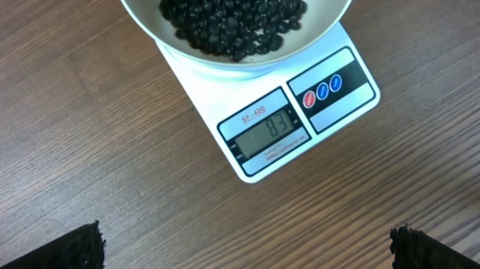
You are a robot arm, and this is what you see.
The alignment correction needed for the bowl seen at (134,7) in the tool frame is 8.0 centimetres to the left and 5.6 centimetres up.
Relative to the jaws, the side-to-side position of the scale seen at (265,155) is 0.9 centimetres to the right.
